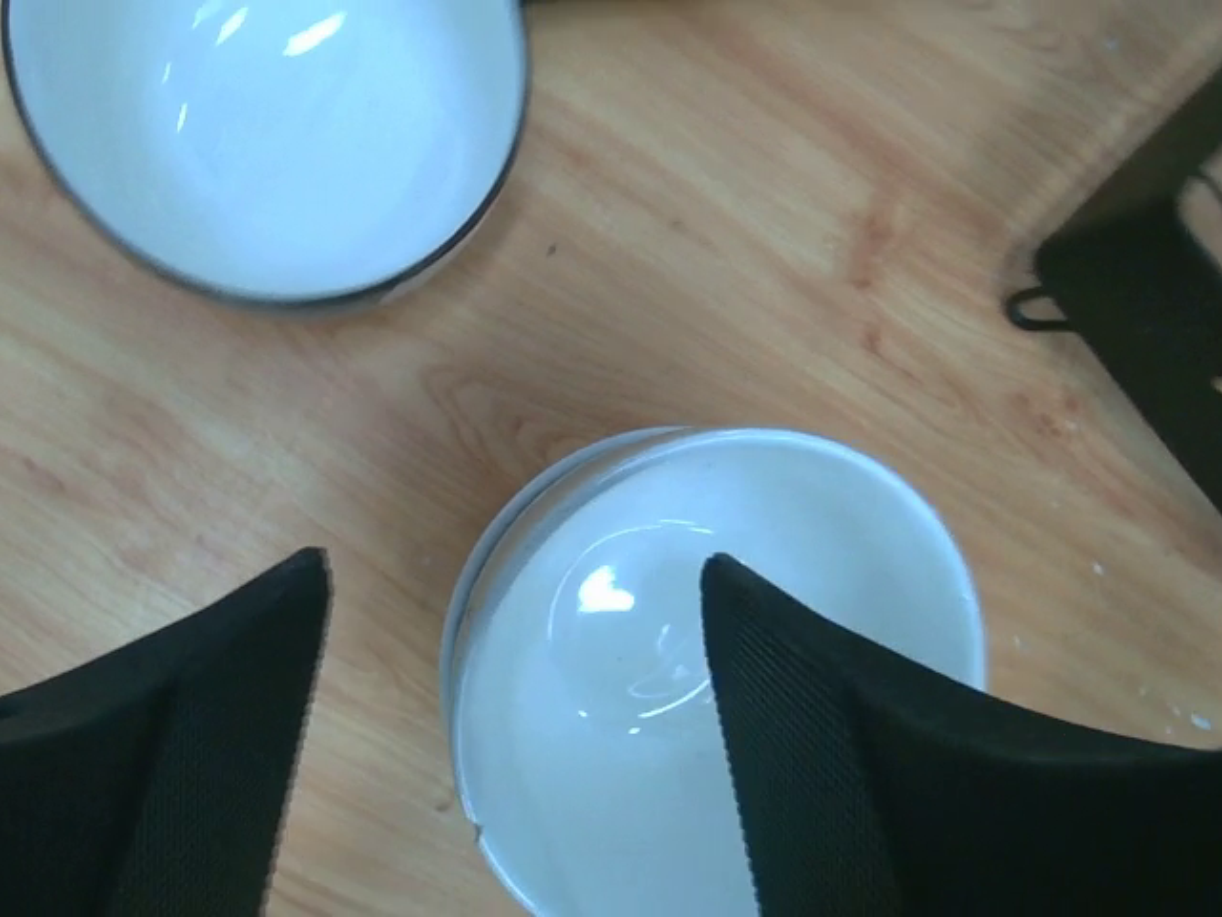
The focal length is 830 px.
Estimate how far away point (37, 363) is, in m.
0.232
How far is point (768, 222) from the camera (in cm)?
26.6
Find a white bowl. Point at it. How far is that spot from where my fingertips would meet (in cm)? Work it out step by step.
Where the fingertips would meet: pixel (511, 570), depth ≈ 14.9 cm
White bowl: pixel (272, 134), depth ≈ 23.2 cm
Ahead = object depth - fingertip depth = 23.2 - 14.9 = 8.3 cm
Right of the fingertips ≈ -6.8 cm
Down from the fingertips ≈ -11.2 cm
Straight-line distance = sqrt(ahead^2 + right^2 + down^2) = sqrt(8.3^2 + (-6.8)^2 + (-11.2)^2) = 15.5 cm
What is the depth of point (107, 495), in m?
0.235
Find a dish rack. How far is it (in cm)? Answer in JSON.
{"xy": [1171, 268], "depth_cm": 21.9}
